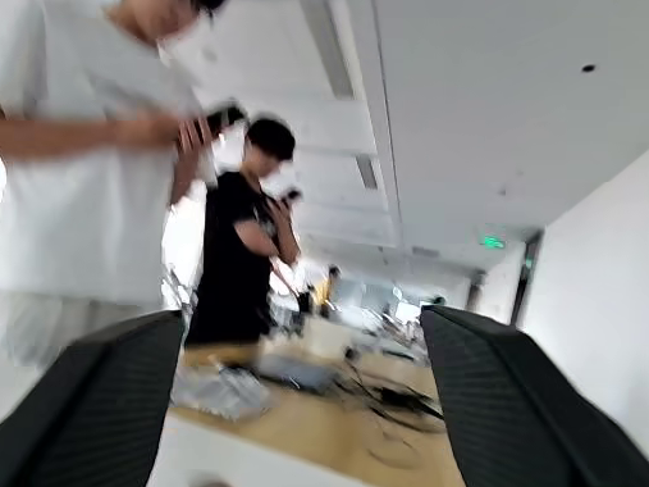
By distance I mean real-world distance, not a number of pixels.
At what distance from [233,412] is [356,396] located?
1.135ft

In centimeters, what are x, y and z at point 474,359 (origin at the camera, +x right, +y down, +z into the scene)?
(2.8, 2.2, 7.3)

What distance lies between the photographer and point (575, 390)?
0.06 meters

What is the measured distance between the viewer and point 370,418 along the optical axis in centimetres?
68.7

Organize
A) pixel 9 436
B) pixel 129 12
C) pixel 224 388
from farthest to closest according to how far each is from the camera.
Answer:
pixel 129 12 > pixel 224 388 > pixel 9 436

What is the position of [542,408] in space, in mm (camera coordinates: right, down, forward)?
(32, 25, 57)

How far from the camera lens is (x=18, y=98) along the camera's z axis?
29.81 inches

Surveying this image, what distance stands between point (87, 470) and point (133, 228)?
34.99 inches

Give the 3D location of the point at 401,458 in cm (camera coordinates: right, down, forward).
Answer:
(11.0, 30.8, 54.1)

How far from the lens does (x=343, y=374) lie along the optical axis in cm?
96.4

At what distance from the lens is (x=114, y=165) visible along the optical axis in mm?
830

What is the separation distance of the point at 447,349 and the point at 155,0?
100.7 centimetres

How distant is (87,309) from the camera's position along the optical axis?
0.81m

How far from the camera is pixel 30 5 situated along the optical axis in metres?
0.77

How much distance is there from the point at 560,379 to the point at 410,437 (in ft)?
2.13

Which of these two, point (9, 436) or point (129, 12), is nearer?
point (9, 436)

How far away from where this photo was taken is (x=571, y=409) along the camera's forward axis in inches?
2.24

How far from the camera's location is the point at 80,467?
57mm

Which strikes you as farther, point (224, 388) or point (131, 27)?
point (131, 27)

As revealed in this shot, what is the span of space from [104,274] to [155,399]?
2.829ft

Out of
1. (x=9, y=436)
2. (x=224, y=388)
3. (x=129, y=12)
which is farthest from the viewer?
(x=129, y=12)

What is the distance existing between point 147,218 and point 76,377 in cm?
89.6

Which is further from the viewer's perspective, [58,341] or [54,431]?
[58,341]
